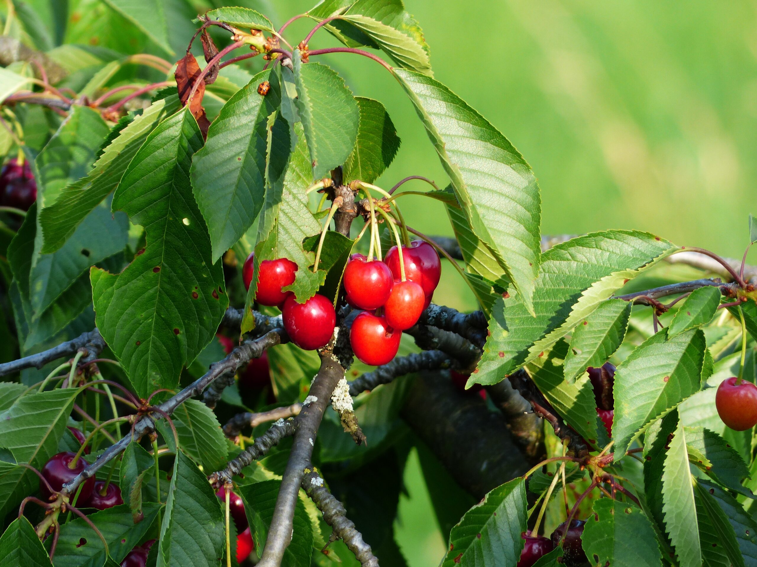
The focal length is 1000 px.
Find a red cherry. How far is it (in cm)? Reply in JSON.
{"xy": [310, 321], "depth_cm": 36.4}
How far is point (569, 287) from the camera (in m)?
0.36
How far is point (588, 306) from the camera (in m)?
0.35
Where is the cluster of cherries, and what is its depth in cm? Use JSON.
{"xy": [362, 293], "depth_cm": 36.0}
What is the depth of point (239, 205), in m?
0.34
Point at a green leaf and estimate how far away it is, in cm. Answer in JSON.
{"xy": [166, 266], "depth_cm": 36.0}
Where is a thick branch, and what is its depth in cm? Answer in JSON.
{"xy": [179, 399], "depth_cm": 37.2}
